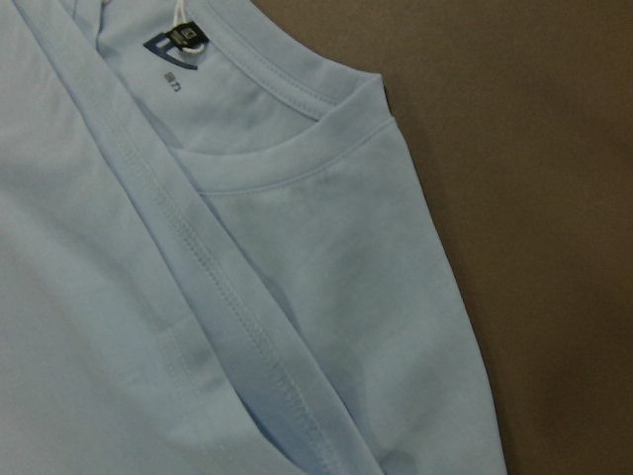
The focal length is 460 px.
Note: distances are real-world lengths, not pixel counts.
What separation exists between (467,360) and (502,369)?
12mm

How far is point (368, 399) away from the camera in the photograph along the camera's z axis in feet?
0.583

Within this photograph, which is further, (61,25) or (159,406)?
(61,25)

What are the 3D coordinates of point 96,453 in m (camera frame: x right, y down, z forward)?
(-0.103, 0.102, 0.213)

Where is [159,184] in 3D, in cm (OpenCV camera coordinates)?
(-7.4, -2.4, 21.6)

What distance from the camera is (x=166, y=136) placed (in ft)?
0.712

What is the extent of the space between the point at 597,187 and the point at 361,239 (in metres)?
0.086

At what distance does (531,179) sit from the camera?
0.548 feet

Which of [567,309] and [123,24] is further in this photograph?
[123,24]

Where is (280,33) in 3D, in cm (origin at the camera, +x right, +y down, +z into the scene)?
(-1.7, -9.0, 20.3)

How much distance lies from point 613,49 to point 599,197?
53 mm

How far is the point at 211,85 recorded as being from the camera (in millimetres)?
212

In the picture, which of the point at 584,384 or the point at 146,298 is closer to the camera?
the point at 584,384

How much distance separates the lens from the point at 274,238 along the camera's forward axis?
196 millimetres

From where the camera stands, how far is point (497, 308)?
6.56 inches

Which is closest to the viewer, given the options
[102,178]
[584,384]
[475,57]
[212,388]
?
[584,384]

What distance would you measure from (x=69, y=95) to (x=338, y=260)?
6.64 inches

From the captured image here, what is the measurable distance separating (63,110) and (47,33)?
0.047m

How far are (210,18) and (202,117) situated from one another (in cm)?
4.7

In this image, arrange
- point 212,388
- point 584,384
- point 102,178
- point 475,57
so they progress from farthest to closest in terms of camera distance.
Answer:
1. point 102,178
2. point 212,388
3. point 475,57
4. point 584,384

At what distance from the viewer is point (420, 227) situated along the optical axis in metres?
0.177

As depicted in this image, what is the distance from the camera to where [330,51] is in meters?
0.196

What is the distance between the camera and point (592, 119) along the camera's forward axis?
16.3 cm
